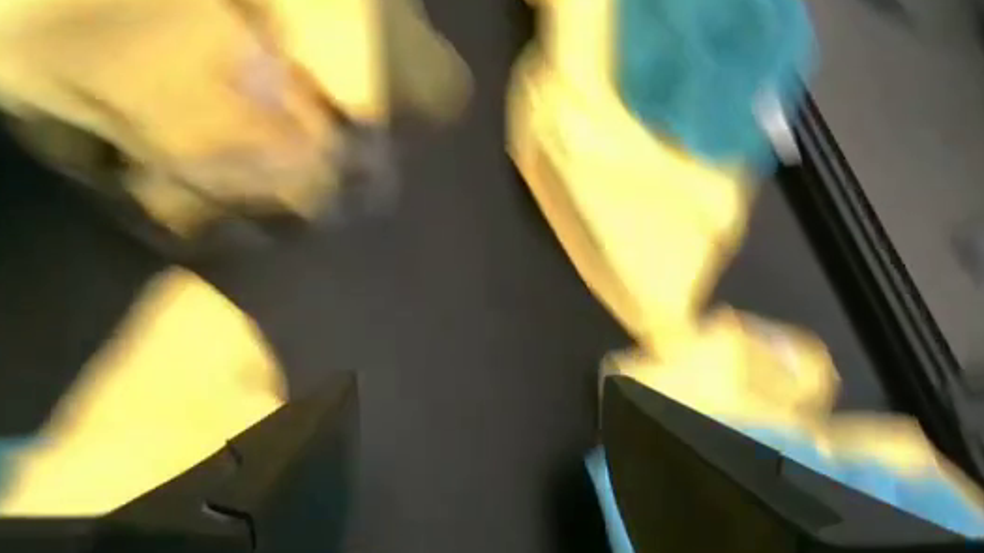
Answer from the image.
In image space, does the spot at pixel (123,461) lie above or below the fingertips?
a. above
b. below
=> b.
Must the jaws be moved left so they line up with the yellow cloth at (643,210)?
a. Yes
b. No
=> b.
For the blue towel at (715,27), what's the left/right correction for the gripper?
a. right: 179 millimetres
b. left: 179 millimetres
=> a.
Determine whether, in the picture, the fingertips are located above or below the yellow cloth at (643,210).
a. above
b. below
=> b.
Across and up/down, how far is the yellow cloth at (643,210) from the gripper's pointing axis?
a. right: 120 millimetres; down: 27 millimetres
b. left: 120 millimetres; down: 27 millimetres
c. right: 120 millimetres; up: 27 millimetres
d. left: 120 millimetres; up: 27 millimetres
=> a.
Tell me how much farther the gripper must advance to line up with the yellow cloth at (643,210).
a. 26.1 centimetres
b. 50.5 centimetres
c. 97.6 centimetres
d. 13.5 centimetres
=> a.
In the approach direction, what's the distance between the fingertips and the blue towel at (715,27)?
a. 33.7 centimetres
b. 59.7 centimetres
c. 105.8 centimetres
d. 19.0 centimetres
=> a.
